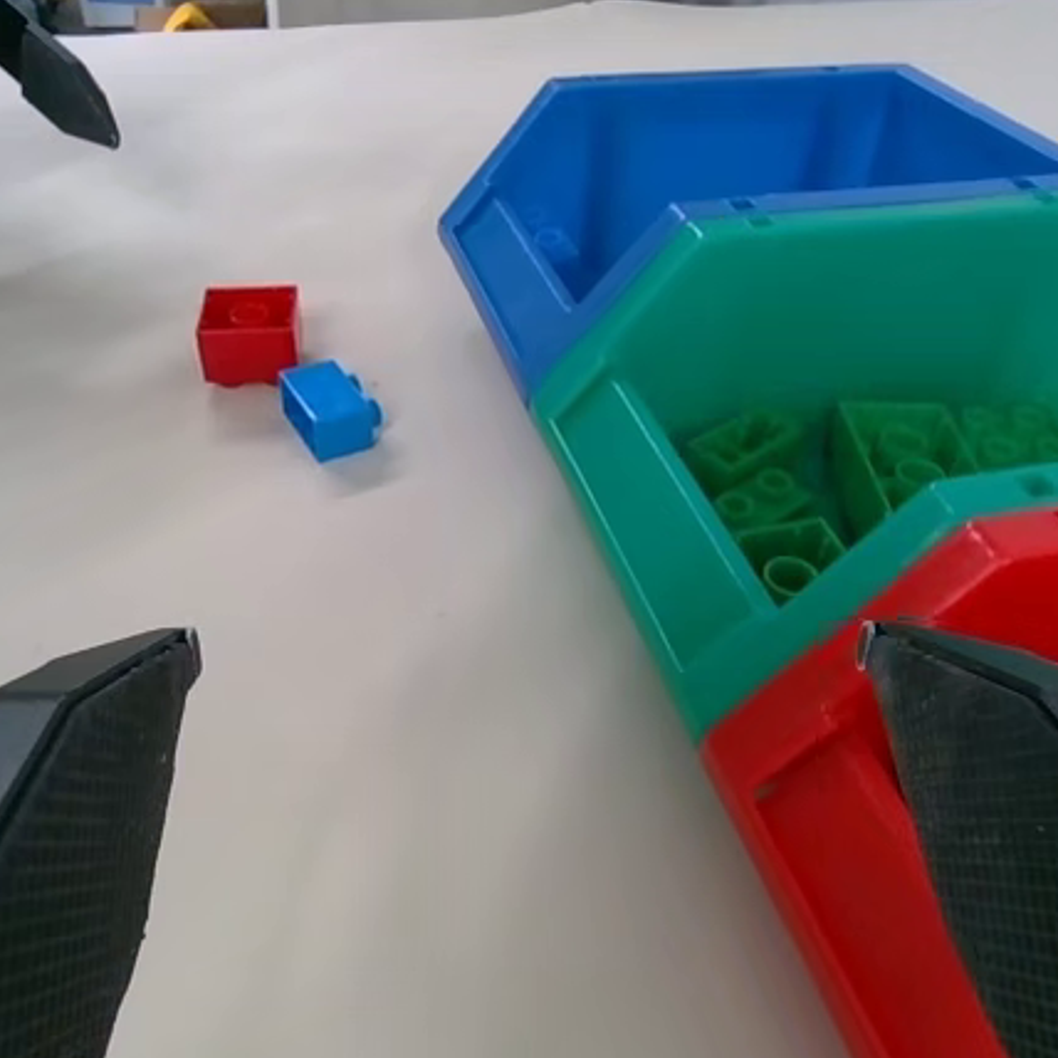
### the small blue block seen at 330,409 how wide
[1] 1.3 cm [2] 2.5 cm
[2] 2.5 cm

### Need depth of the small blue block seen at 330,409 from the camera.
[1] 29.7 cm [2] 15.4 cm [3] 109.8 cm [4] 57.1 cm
[1] 29.7 cm

